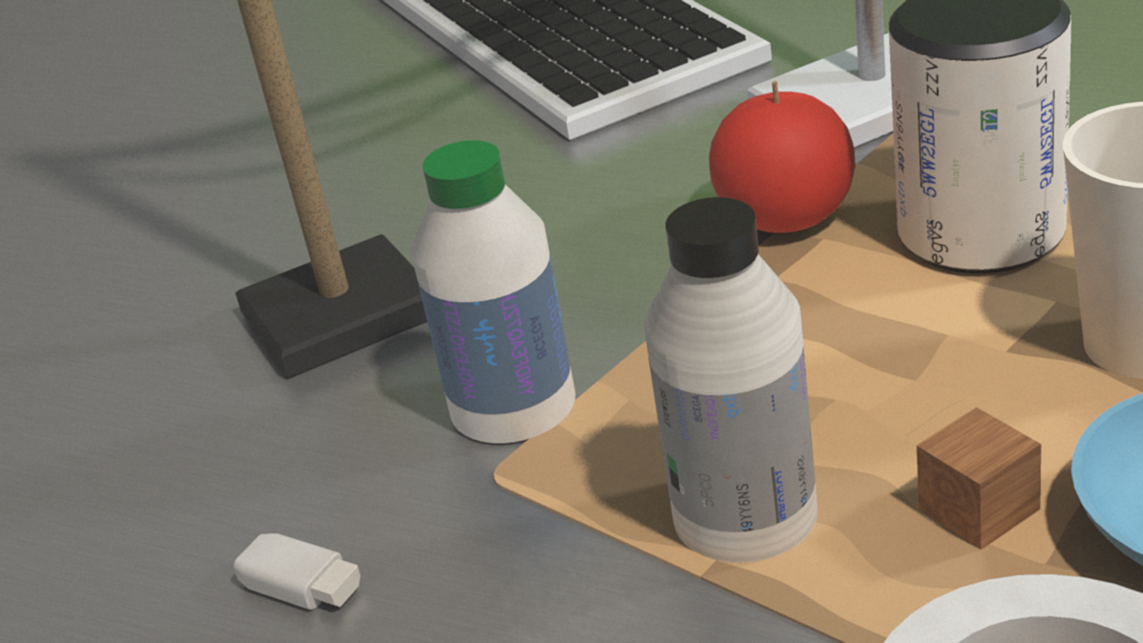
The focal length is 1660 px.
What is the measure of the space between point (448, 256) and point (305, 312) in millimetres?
146

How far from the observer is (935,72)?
677mm

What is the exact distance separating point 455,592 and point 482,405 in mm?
87

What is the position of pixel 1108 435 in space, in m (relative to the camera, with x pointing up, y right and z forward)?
(-0.041, 0.193, 0.598)

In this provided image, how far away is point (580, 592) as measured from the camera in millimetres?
603

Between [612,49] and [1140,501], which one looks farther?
[612,49]

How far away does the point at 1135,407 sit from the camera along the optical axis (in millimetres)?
602

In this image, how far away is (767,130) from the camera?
0.743 meters

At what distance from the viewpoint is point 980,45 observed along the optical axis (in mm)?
666

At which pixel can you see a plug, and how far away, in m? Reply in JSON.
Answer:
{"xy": [296, 571], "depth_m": 0.616}

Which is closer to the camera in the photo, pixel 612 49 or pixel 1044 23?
pixel 1044 23

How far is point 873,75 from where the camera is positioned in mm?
859

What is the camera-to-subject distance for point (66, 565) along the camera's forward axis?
0.659 meters

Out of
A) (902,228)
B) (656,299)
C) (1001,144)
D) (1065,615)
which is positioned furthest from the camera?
(902,228)

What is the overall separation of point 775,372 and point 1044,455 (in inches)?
5.18

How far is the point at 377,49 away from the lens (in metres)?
1.023

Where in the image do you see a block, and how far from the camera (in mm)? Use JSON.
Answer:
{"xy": [979, 477], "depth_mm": 574}

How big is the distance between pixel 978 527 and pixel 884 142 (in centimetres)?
29.9

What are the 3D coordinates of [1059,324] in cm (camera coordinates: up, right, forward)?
(-0.1, 20.2, 69.0)
